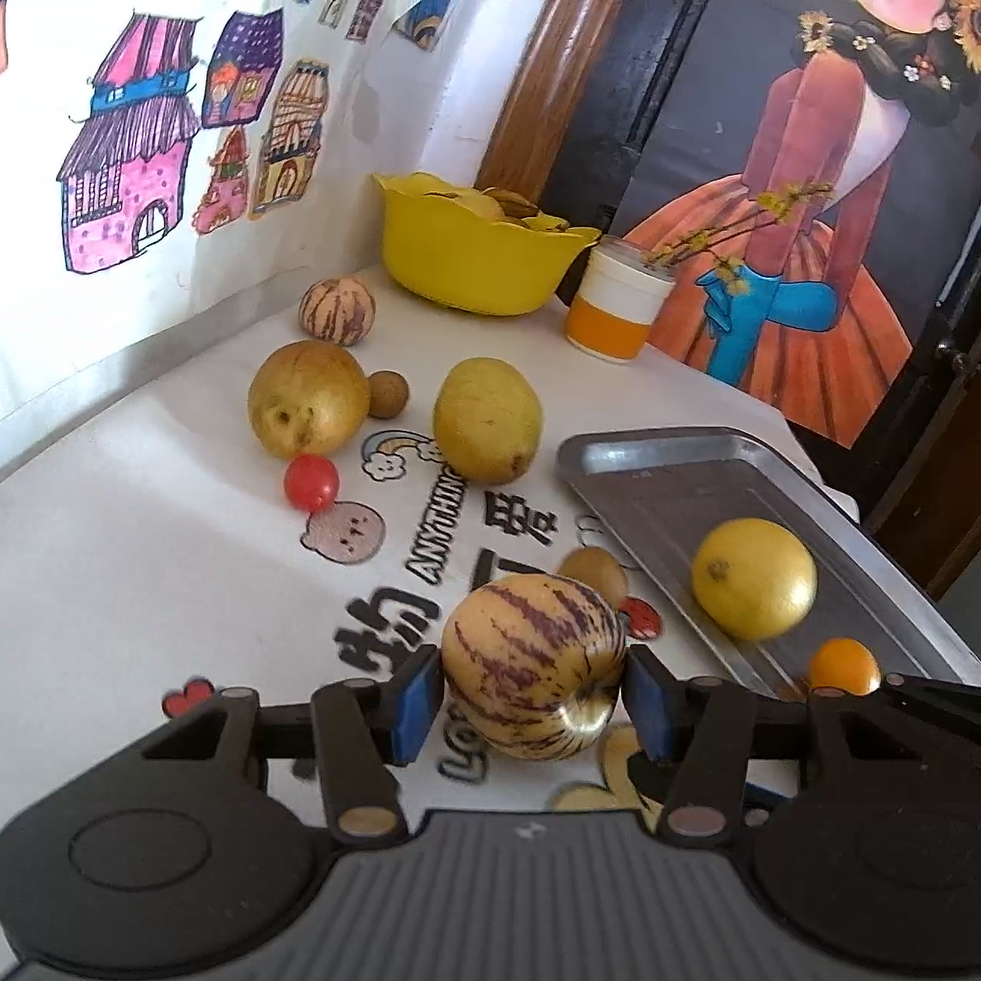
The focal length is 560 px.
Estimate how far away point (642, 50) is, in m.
0.565
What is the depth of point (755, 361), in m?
0.849
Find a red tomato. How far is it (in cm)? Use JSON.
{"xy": [311, 478], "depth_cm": 20.4}
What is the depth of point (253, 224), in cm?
25.7
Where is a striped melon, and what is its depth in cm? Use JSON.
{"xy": [533, 648], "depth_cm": 12.4}
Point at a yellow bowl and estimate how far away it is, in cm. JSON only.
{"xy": [453, 256], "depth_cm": 40.6}
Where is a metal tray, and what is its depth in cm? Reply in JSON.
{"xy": [659, 488], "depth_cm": 32.8}
